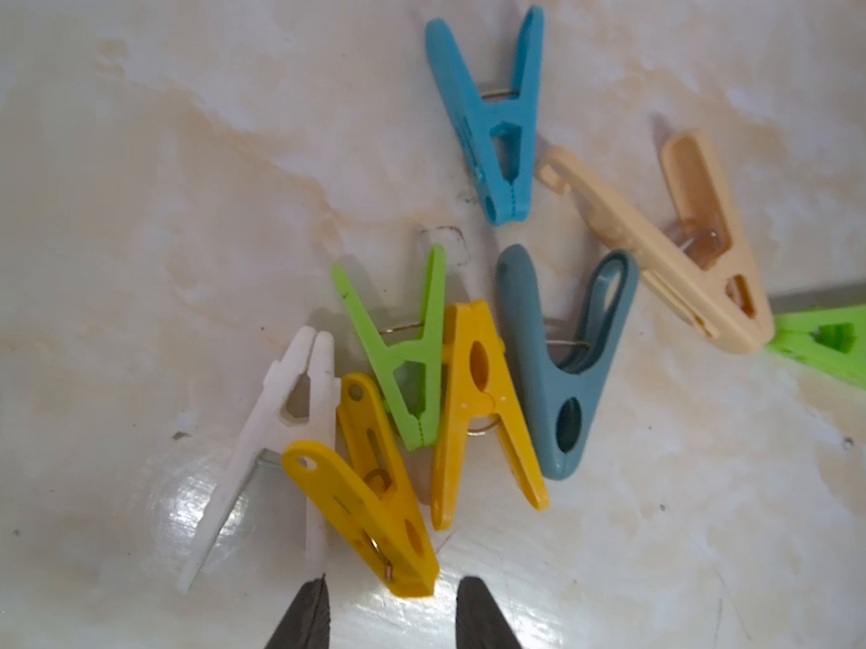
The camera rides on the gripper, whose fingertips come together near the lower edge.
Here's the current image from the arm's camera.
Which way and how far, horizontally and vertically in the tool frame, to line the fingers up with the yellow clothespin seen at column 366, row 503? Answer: left by 0.4 cm, then up by 2.1 cm
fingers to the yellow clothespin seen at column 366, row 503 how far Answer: 2.3 cm
